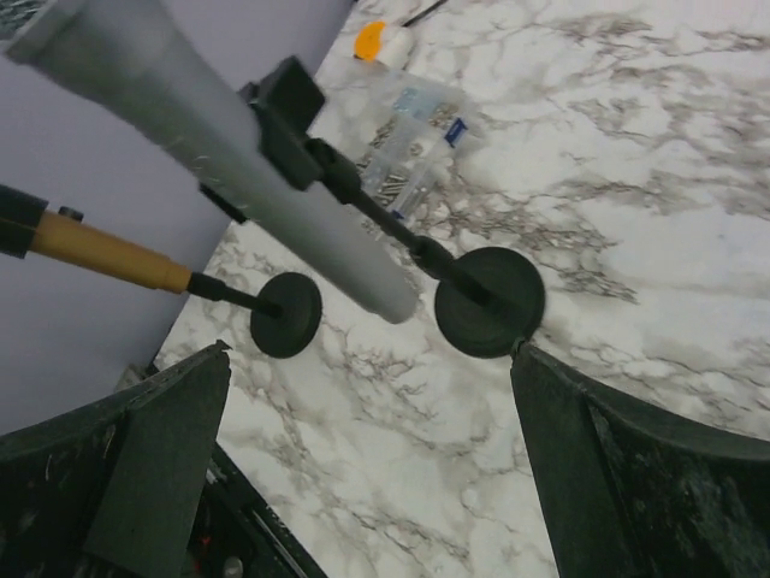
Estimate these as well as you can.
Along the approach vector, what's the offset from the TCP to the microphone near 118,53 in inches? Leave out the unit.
2.3
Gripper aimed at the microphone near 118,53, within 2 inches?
no
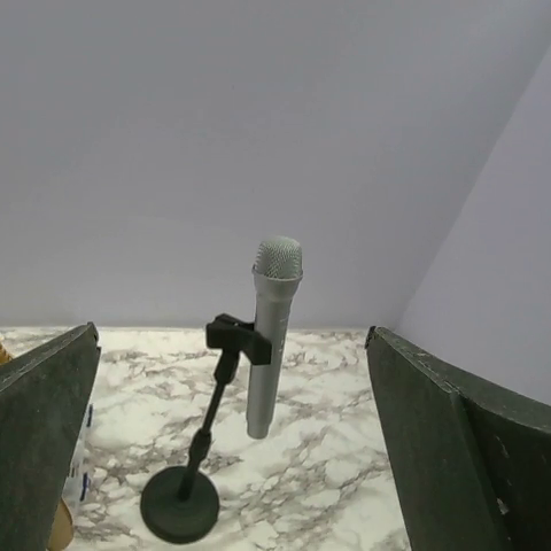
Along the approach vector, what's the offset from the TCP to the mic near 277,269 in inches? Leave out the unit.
7.7
